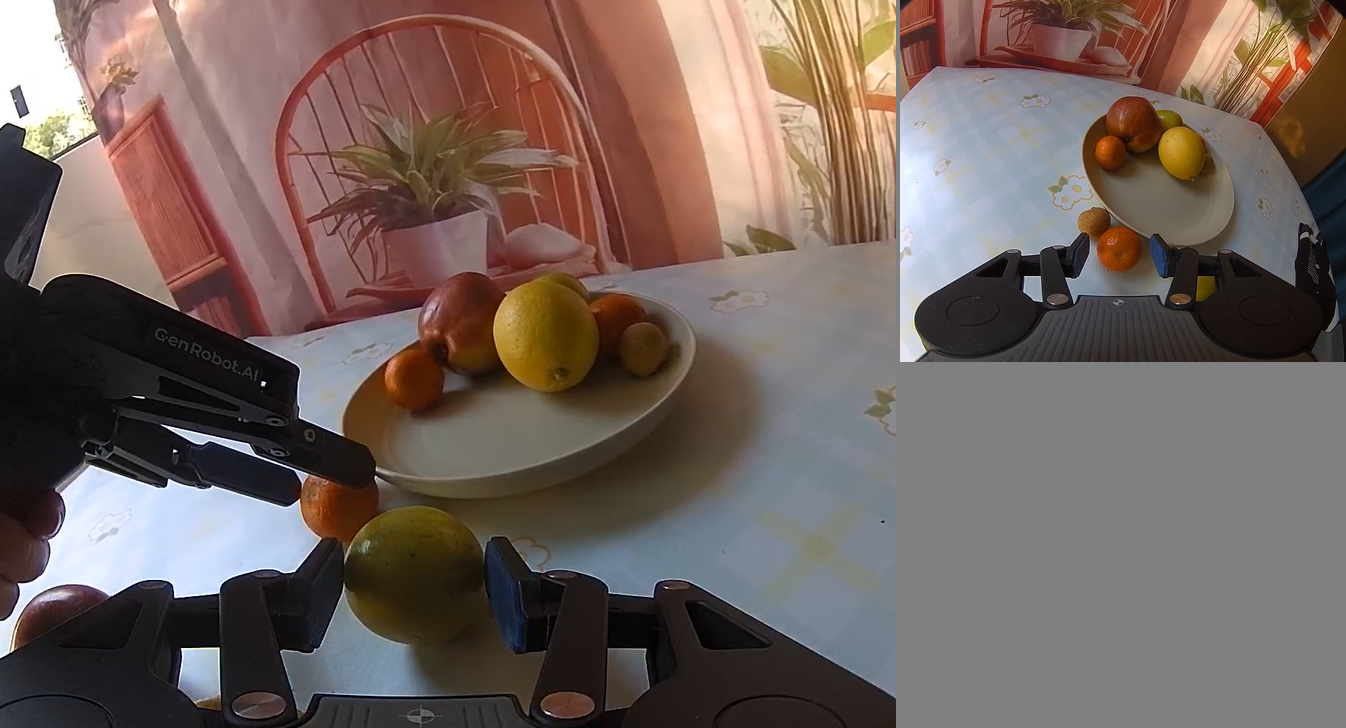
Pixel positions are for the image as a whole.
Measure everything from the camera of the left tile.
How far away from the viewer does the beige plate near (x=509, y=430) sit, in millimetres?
265 millimetres
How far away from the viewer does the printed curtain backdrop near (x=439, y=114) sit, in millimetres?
541 millimetres
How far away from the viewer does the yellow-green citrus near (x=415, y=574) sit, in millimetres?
125 millimetres
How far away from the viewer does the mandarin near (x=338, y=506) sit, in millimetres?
216 millimetres
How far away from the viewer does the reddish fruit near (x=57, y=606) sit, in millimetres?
146 millimetres
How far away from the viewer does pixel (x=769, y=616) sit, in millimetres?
125 millimetres
